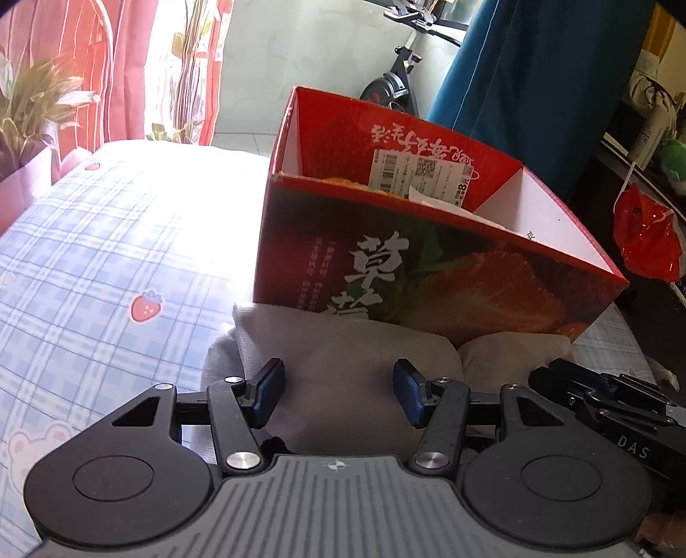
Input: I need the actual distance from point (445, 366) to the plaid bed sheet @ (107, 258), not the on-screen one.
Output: My estimate is 11.0 inches.
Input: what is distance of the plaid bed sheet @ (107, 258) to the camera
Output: That's 9.0 inches.
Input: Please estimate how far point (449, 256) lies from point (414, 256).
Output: It comes to 0.8 inches.
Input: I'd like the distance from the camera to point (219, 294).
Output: About 9.5 inches.
